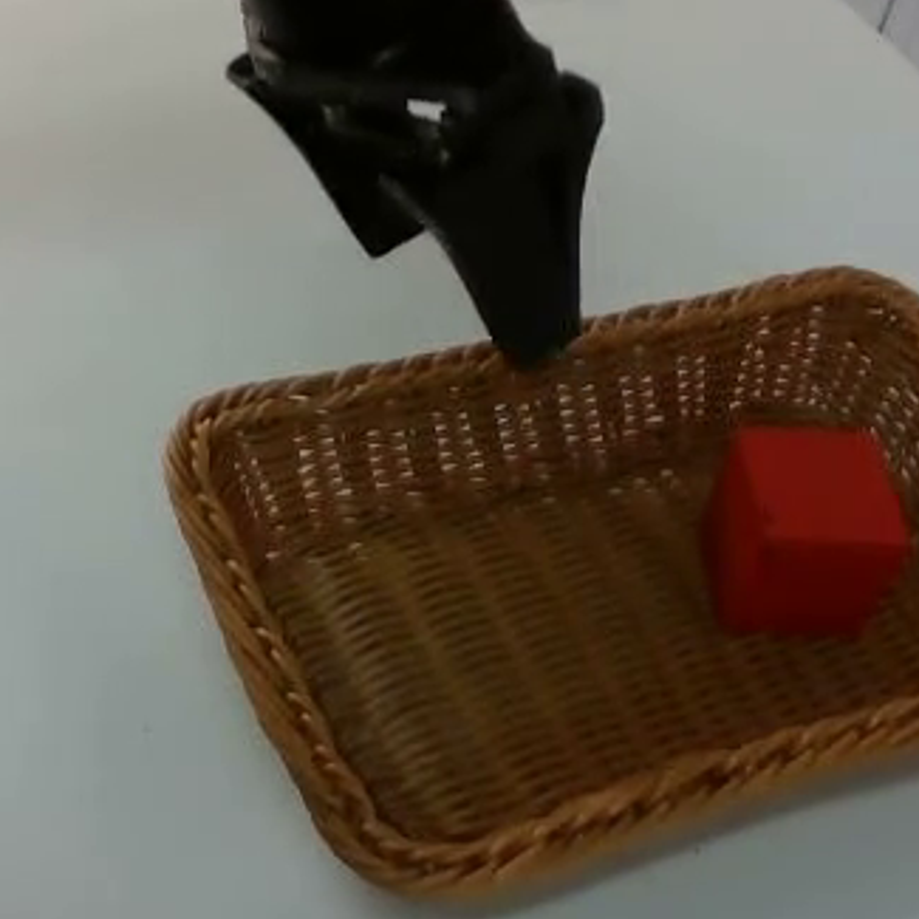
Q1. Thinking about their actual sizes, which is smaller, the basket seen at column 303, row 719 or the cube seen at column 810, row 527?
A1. the cube

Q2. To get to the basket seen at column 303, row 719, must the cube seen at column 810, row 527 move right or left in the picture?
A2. left

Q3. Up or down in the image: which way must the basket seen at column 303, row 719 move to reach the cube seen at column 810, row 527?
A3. up

